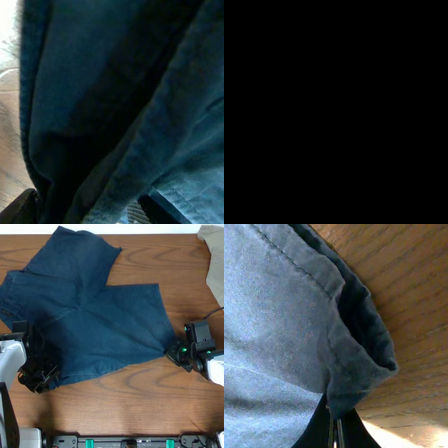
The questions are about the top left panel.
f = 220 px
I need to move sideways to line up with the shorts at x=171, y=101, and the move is 3.2 cm right.
